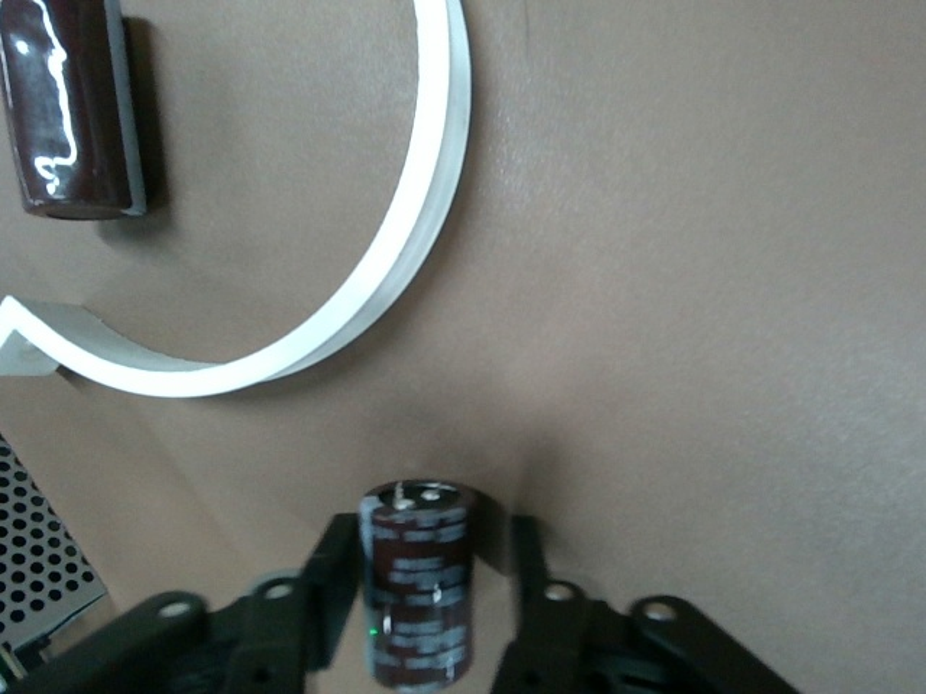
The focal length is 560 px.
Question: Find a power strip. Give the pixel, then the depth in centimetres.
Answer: I can't answer that: there isn't a power strip in the photo.

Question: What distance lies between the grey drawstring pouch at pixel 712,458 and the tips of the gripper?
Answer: I don't see the grey drawstring pouch anywhere in the frame.

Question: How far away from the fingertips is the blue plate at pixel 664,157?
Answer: I can't spot any blue plate.

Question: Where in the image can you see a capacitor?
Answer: 417,584

